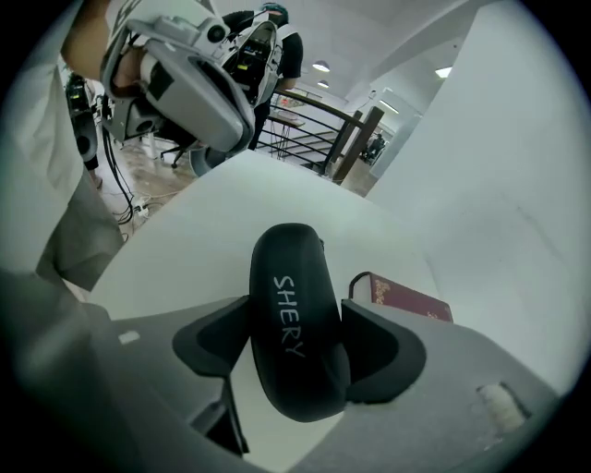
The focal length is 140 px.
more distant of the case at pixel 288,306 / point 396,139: point 396,139
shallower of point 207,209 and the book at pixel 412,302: book at pixel 412,302
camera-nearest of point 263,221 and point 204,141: point 204,141
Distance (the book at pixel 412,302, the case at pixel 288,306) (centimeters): 17.6
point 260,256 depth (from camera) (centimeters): 10.9
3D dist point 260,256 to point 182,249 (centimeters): 11.5
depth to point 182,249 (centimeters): 14.3
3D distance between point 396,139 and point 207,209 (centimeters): 475.2
